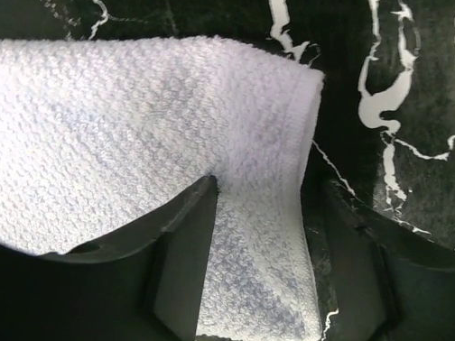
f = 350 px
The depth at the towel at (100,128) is 0.139 m.
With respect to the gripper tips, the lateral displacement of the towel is 0.066 m left.
